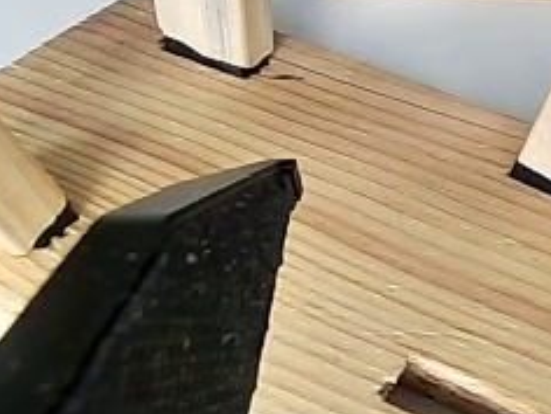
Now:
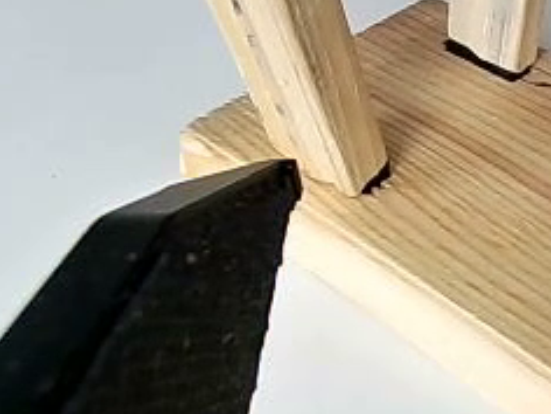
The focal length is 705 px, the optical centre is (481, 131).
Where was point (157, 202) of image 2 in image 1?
on the gripper
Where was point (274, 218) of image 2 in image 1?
on the gripper
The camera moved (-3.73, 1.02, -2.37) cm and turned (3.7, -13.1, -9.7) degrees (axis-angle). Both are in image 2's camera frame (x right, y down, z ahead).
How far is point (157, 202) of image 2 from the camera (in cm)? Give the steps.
Same point in image 1: it moves with the camera, so can't triangulate
Estimated depth: about 8.0 cm
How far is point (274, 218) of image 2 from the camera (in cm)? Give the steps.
Same point in image 1: it moves with the camera, so can't triangulate
Estimated depth: about 9.5 cm
